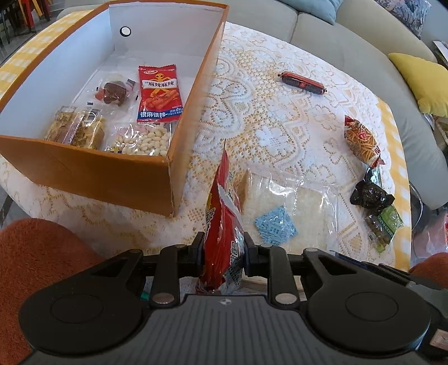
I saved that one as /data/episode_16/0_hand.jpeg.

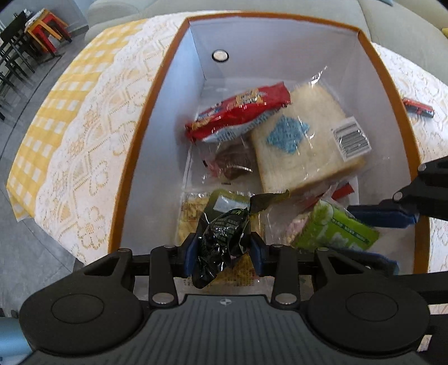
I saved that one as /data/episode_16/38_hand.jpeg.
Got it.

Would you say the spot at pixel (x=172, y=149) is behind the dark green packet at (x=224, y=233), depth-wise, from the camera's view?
yes
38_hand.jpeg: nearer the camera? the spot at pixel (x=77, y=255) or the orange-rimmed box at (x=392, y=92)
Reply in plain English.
The orange-rimmed box at (x=392, y=92) sits closer.
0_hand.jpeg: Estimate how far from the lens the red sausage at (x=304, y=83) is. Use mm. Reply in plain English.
The depth is 329 millimeters.
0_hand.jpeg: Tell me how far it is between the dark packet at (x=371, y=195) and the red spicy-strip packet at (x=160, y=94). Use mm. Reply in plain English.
It's about 328 millimeters.
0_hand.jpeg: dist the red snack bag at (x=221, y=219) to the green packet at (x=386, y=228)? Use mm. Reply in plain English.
It comes to 283 millimeters.
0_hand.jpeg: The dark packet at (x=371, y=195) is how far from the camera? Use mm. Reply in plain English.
It's roughly 246 millimeters from the lens.
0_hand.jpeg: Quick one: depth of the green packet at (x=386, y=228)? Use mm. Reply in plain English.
Its depth is about 240 millimeters.
